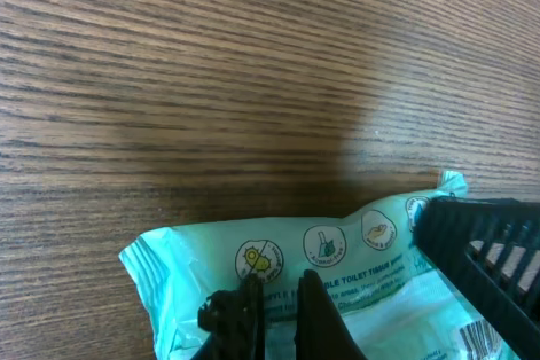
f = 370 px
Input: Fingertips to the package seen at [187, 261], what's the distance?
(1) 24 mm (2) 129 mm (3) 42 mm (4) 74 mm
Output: (1)
